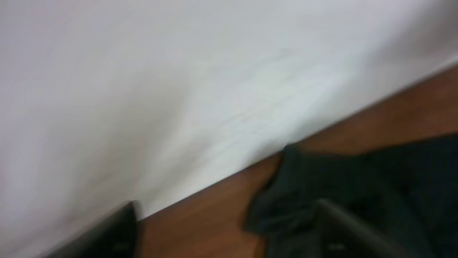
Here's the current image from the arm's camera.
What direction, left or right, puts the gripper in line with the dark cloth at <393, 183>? Looks like right.
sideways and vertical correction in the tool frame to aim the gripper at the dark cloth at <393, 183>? It's 8.6 inches to the right and 5.0 inches down.
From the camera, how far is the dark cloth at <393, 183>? I'd say 12.0 inches.
